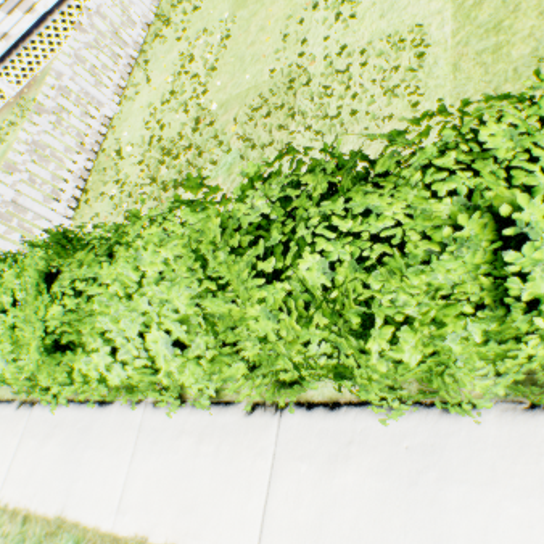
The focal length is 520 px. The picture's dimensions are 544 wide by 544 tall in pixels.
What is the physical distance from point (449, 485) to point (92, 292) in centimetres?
278

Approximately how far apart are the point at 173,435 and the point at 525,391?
328cm

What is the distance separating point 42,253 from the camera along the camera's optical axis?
15.8ft

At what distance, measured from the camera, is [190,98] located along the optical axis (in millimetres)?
8032

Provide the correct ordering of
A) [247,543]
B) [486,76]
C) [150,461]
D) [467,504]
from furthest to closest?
1. [150,461]
2. [486,76]
3. [247,543]
4. [467,504]

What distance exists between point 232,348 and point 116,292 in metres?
0.89

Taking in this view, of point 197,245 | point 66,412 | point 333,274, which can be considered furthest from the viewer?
point 66,412

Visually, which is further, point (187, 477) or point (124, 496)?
point (124, 496)

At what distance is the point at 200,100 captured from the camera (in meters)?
7.88

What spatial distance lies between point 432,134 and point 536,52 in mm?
1132

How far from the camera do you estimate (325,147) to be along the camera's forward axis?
280 centimetres

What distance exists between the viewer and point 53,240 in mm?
4460

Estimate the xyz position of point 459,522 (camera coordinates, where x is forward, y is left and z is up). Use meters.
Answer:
(3.15, -1.16, -1.51)

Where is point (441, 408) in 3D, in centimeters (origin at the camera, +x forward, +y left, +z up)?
(349, -117, -92)

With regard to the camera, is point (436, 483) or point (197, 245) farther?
point (436, 483)

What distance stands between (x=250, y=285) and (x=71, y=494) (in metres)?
4.19

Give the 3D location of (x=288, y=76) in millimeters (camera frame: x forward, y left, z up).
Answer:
(6598, -245, 2579)

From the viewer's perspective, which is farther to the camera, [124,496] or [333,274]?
[124,496]

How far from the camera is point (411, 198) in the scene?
7.63 ft

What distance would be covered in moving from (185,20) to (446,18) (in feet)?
19.9

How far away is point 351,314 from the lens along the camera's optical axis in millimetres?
2103

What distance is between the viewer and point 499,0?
15.8 feet

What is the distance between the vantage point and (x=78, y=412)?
6.20 meters
